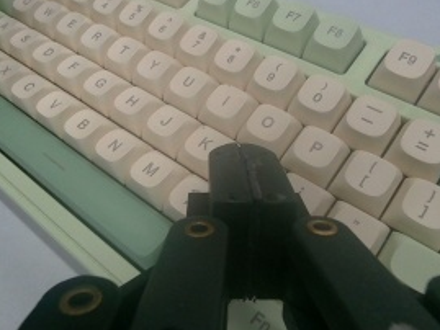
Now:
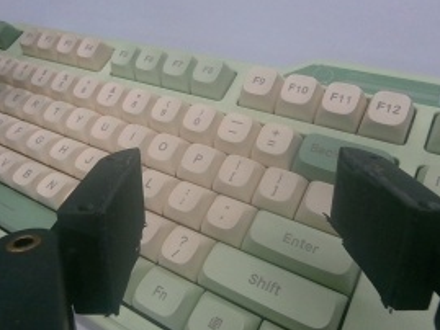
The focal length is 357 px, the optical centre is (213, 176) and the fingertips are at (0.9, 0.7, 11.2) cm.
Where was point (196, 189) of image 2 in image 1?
[313, 189]
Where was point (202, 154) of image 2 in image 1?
[321, 142]
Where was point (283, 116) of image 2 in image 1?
[428, 111]
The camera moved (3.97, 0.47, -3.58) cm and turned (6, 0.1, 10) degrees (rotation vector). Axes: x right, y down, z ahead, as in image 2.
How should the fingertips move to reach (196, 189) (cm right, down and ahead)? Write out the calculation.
In image 1: (313, 189)
Lens distortion: small
Without the rotation = (313, 189) rotated by (-6, -0.1, -10) degrees = (317, 209)
Disparity in x = 317 - 196 = 121 px
Pixels from centre = 317 - 213 = 104 px
Depth = (focal length * move right - pixels from centre * move ahead) / disparity = (357 * 3.97 - 104 * (-3.58)) / 121 = (1417.29 - (-372.32)) / 121 = 1789.61 / 121 = 14.8 cm
Right of the camera = (x - centre x) * depth / focal length = (196 - 213) * 14.8 / 357 = -0.7 cm
Down from the camera = (y - centre y) * depth / focal length = (189 - 176) * 14.8 / 357 = 0.5 cm
From the fingertips = (right, down, depth) - fingertips = (-0.7, 0.5, 14.8) - (0.9, 0.7, 11.2) = (-1.6, -0.2, 3.6) cm
Between the fingers? no
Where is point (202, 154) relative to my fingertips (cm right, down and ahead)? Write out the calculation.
In image 1: (321, 142)
Lens distortion: small
Without the rotation = (321, 142) rotated by (-6, -0.1, -10) degrees = (315, 161)
Disparity in x = 315 - 202 = 113 px
Pixels from centre = 315 - 213 = 102 px
Depth = (focal length * move right - pixels from centre * move ahead) / disparity = (357 * 3.97 - 102 * (-3.58)) / 113 = (1417.29 - (-365.16)) / 113 = 1782.45 / 113 = 15.8 cm
Right of the camera = (x - centre x) * depth / focal length = (202 - 213) * 15.8 / 357 = -0.5 cm
Down from the camera = (y - centre y) * depth / focal length = (154 - 176) * 15.8 / 357 = -1.0 cm
From the fingertips = (right, down, depth) - fingertips = (-0.5, -1.0, 15.8) - (0.9, 0.7, 11.2) = (-1.4, -1.7, 4.6) cm
Between the fingers? no
